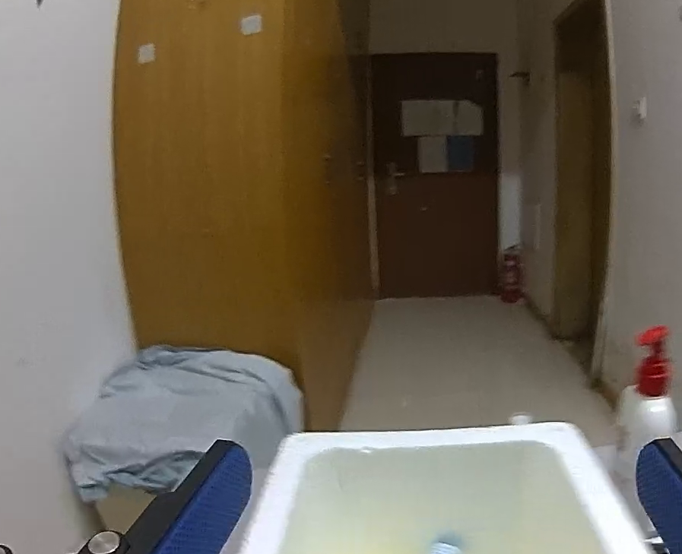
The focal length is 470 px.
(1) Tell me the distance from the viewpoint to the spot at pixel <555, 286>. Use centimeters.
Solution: 270.1cm.
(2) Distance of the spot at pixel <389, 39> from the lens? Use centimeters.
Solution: 353.3cm.
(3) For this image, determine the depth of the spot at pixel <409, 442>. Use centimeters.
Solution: 26.5cm.
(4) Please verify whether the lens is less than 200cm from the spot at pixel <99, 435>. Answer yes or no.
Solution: Yes.
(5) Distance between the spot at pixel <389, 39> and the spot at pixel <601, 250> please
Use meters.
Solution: 2.524m.
